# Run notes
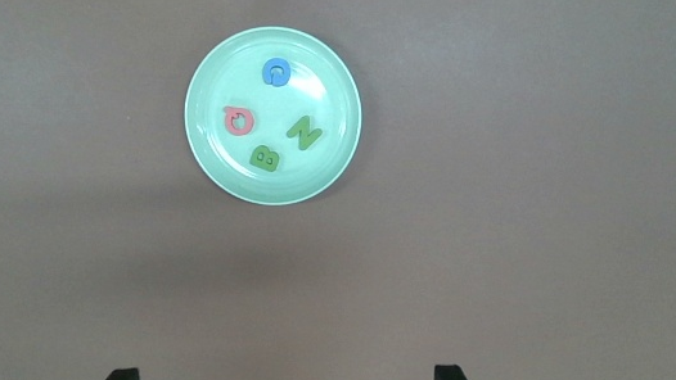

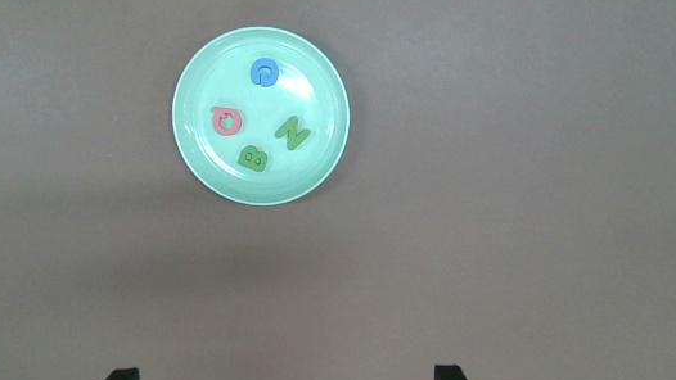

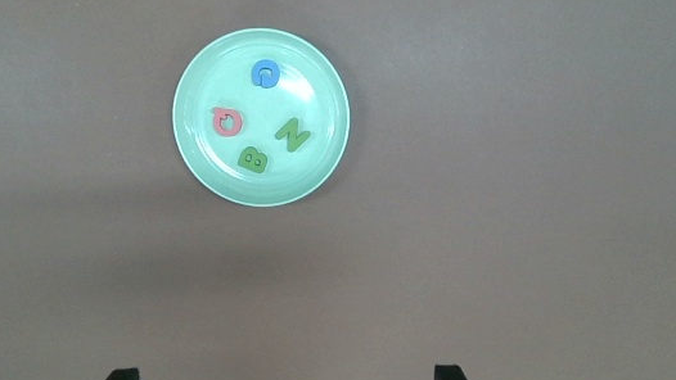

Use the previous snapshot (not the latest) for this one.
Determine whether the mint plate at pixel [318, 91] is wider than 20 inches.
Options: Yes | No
No
